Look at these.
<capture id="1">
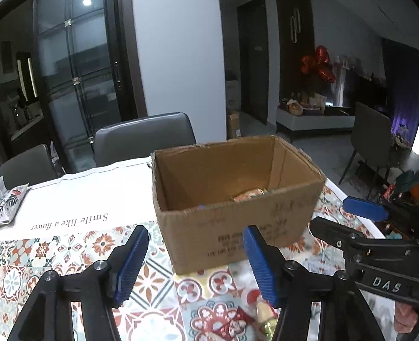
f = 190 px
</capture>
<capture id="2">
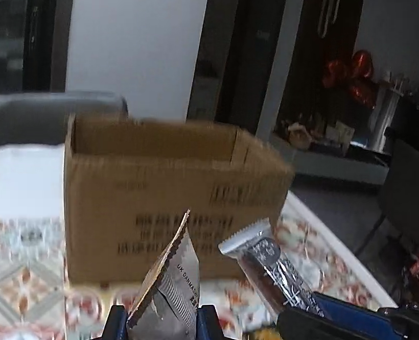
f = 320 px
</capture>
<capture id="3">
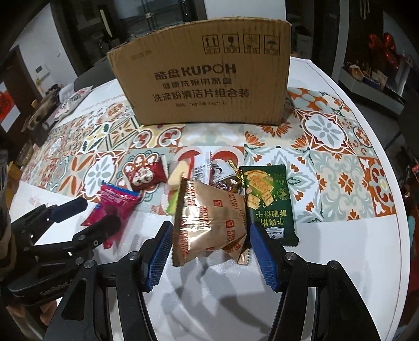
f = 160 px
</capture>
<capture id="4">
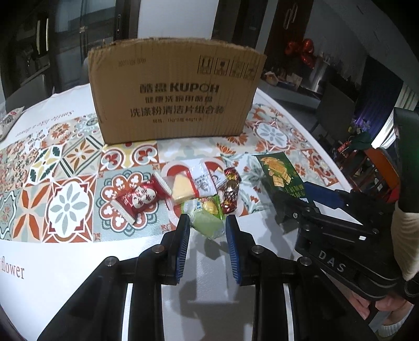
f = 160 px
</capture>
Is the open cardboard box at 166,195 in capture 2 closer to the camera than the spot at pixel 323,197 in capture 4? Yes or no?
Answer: No
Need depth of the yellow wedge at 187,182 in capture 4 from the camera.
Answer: About 0.183m
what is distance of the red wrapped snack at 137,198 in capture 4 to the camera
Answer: About 0.155m
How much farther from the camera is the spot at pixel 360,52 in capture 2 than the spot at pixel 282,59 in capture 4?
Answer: 0.782m
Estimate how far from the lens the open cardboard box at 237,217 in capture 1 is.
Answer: About 0.210m
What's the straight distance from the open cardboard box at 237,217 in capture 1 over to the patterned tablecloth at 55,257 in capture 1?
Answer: About 0.392m
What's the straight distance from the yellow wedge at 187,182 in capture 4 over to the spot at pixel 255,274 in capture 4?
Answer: About 0.134m
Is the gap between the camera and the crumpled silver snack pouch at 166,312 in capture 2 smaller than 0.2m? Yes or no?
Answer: Yes
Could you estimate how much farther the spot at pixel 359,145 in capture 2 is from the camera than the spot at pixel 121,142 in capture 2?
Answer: About 2.637m
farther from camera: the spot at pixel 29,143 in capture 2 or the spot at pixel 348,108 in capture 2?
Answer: The spot at pixel 348,108 in capture 2
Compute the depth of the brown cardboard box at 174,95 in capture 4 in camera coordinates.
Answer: About 0.186m
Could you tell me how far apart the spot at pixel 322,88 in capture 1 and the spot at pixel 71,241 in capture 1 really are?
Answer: About 3.220m
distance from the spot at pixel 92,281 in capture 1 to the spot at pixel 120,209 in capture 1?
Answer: About 0.382m
